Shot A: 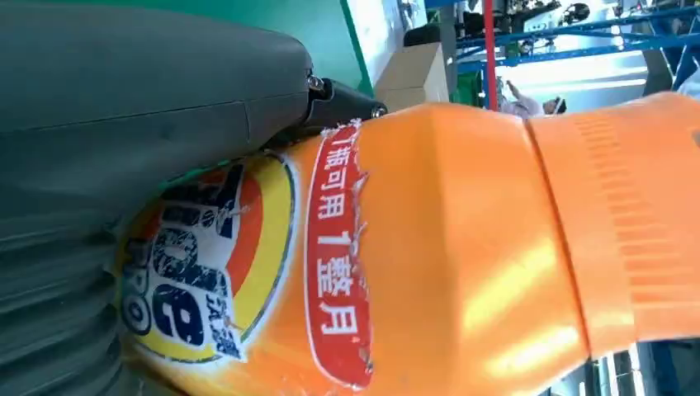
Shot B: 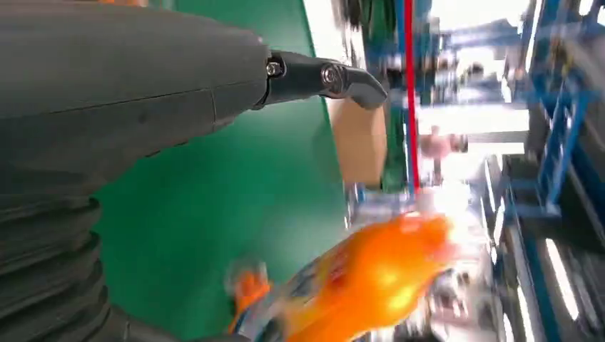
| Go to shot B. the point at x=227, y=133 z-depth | 45 cm |
